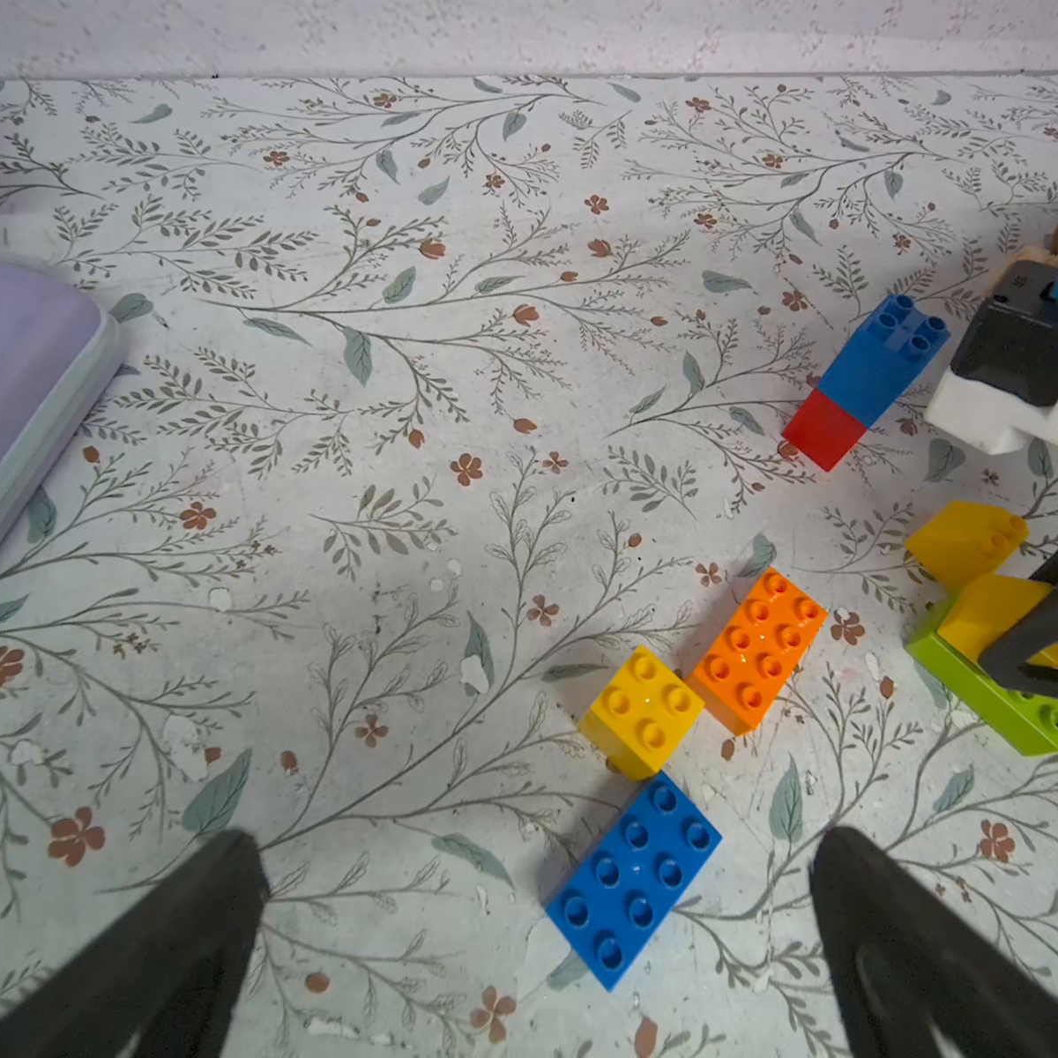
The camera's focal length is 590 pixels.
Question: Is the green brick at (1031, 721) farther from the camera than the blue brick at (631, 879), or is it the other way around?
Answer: My answer is the green brick.

